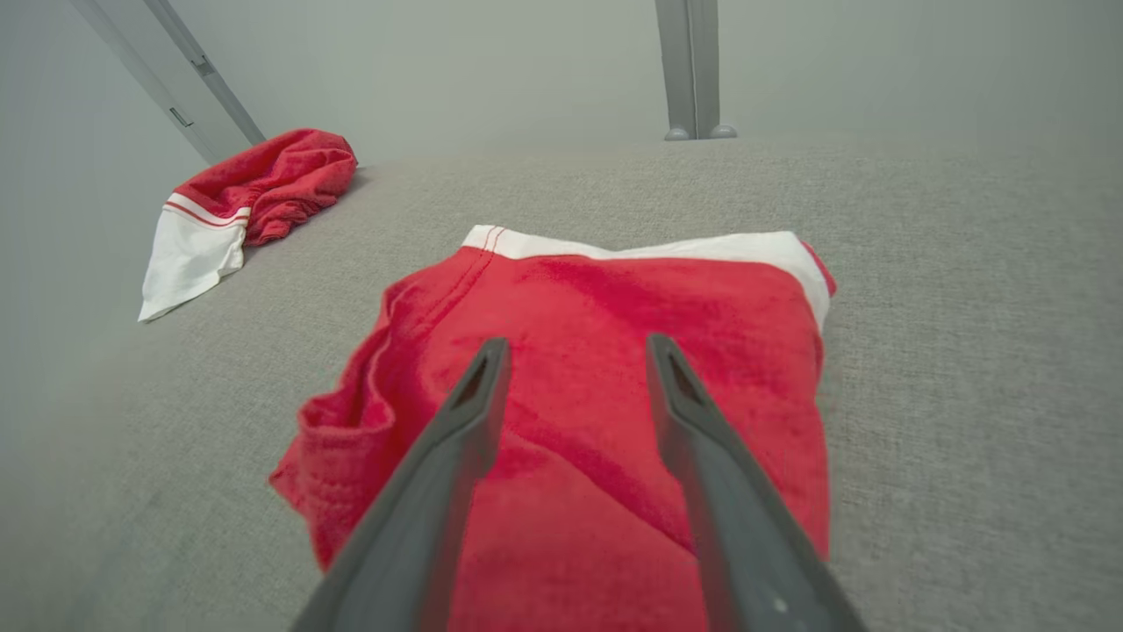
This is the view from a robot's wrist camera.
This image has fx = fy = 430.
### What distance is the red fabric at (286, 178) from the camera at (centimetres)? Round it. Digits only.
44

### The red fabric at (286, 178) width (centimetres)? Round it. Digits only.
14

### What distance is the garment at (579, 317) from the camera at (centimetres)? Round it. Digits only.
16

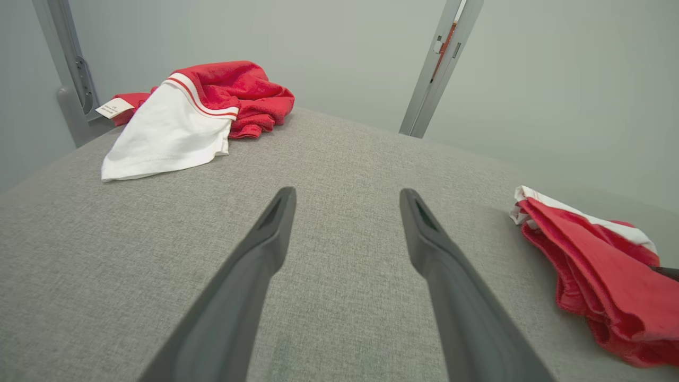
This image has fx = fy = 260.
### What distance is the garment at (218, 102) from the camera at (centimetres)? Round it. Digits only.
30

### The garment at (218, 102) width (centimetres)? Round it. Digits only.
10

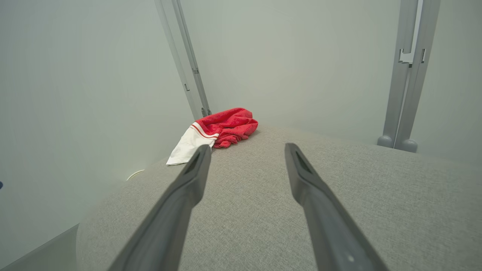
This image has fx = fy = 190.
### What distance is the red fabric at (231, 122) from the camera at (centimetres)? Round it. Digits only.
50

